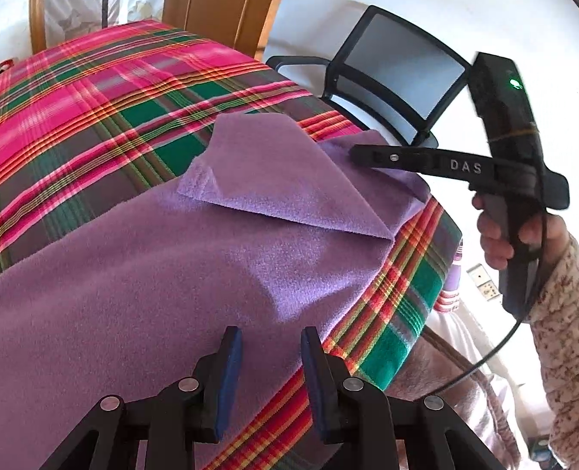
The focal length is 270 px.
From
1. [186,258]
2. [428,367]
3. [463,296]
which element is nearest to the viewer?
[186,258]

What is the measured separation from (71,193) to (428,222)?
0.31 m

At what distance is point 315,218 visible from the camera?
0.537ft

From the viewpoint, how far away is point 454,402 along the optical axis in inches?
12.30

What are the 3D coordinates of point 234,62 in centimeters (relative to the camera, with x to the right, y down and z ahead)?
(-7.0, -23.8, 30.2)

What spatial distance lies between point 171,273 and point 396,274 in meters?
0.15

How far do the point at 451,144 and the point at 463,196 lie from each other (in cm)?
22.8

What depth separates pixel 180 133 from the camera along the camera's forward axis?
19.6cm

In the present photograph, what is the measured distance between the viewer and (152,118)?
198mm

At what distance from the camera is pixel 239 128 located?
0.629ft

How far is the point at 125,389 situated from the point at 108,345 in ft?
0.07

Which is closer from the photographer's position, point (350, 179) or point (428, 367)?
point (350, 179)

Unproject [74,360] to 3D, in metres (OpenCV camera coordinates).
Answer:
(-0.094, 0.052, 0.077)

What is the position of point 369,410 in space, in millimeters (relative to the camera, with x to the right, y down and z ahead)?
(23, 48, 59)

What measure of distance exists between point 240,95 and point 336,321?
0.791 ft

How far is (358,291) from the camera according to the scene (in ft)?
0.52

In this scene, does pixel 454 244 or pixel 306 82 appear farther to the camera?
pixel 306 82

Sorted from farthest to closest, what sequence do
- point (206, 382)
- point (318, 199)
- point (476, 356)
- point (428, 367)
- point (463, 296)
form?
point (463, 296)
point (476, 356)
point (428, 367)
point (318, 199)
point (206, 382)

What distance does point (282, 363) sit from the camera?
0.399 ft

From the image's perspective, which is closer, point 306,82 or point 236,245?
point 236,245

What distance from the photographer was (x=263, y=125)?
0.20m

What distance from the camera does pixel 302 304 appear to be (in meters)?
0.14

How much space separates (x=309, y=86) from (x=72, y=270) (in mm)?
1206
